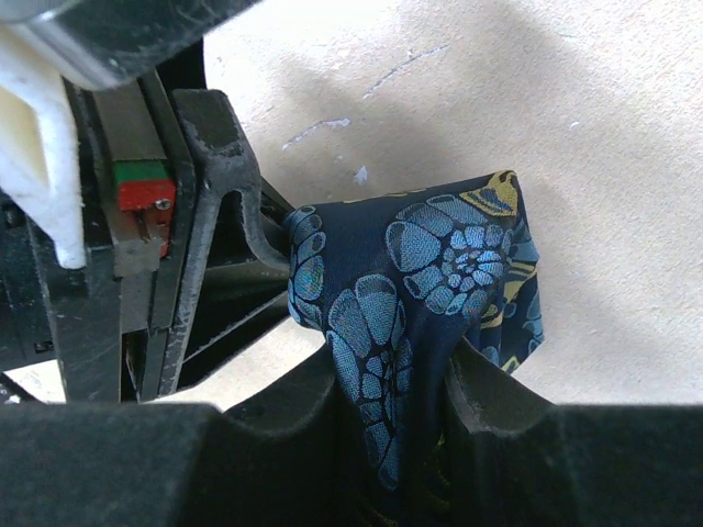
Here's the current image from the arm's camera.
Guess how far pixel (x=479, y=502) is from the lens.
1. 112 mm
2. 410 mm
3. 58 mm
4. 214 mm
3. 58 mm
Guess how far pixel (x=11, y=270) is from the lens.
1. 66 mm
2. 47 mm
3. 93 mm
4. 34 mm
3. 93 mm
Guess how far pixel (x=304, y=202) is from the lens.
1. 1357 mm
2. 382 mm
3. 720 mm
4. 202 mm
4. 202 mm
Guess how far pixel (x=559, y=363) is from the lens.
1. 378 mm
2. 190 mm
2. 190 mm
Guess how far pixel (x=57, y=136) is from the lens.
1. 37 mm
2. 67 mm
2. 67 mm
